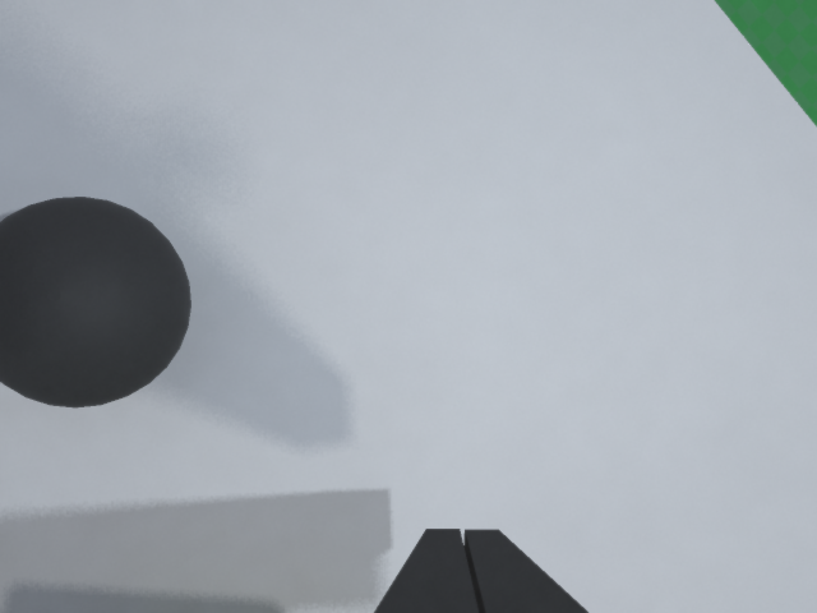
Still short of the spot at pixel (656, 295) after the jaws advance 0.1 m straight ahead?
no
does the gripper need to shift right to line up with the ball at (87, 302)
no
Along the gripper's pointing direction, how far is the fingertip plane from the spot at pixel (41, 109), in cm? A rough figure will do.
3
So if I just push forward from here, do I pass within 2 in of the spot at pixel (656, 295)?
no
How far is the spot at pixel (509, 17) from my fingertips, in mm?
138
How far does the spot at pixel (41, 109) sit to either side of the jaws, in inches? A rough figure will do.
left 4
